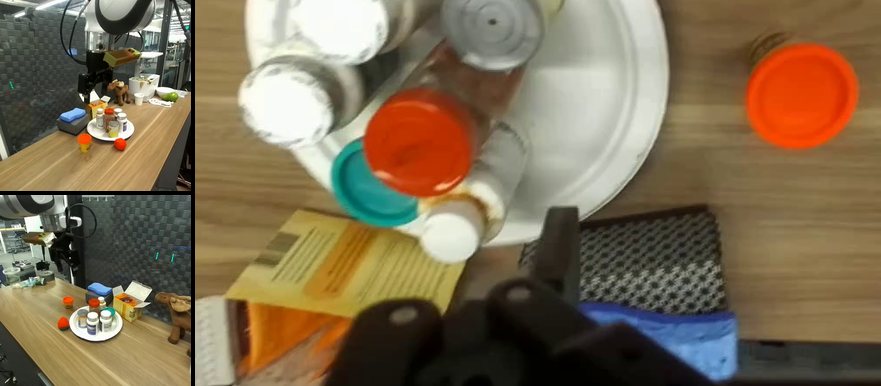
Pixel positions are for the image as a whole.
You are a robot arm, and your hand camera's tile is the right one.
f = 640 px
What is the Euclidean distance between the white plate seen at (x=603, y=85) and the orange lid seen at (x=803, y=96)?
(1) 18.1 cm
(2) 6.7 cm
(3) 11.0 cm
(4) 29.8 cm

3

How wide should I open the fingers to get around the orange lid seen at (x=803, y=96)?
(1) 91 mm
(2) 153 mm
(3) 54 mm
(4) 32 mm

3

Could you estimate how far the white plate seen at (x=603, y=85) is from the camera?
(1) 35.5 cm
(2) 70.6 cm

1

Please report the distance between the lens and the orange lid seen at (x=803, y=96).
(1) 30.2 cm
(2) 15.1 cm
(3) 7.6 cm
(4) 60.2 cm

1

